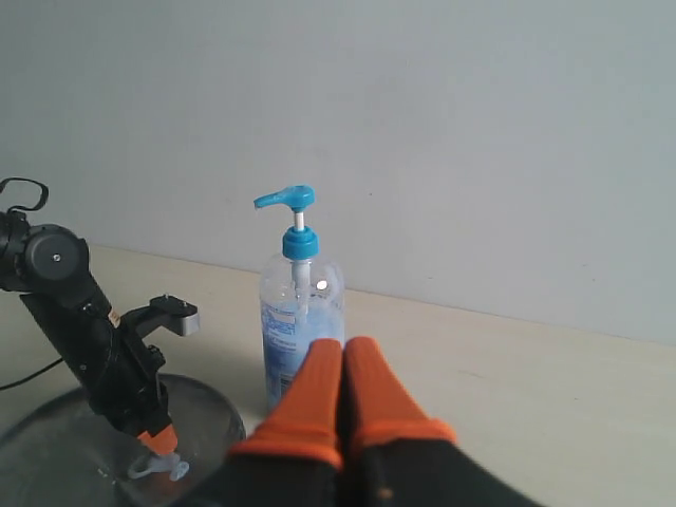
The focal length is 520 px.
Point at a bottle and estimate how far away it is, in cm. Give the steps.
Position in the image: (301, 284)
Edge pixels: (260, 298), (343, 294)
Size in the image = √((343 - 260)² + (298 - 294)²) = 83 px
Actual size ≈ 8.5 cm
Distance from the camera = focal length · actual size / size in the image = 520 · 8.5 / 83 = 53.3 cm
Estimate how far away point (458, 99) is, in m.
0.645
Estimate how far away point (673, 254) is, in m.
0.638
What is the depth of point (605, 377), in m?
0.638
